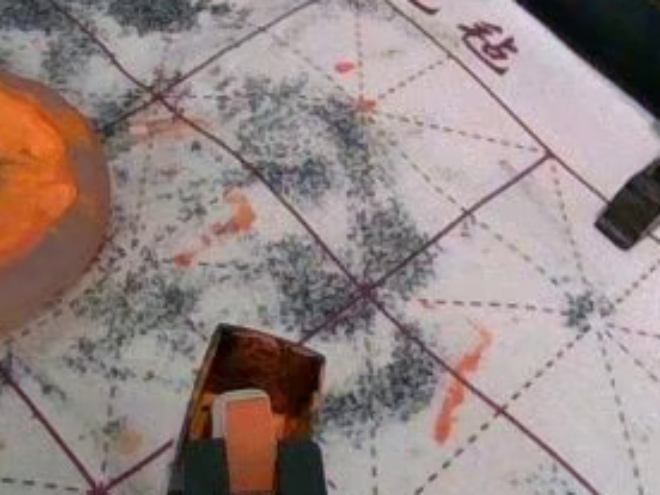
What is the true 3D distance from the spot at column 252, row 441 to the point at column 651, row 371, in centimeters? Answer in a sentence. That's roughly 16.8 centimetres.
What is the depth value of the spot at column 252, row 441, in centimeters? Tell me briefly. Roughly 16.3 centimetres.
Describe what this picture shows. A white felt mat with purple grid lines, dashed lines and ink and orange smudges has a round container of orange paint at the left, a dark open container near the gripper at the bottom and a dark block at the right edge.
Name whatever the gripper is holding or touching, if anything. A small block with an orange face
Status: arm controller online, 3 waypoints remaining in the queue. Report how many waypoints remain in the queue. There are 3 waypoints remaining in the queue.
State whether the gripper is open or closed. Closed around an object
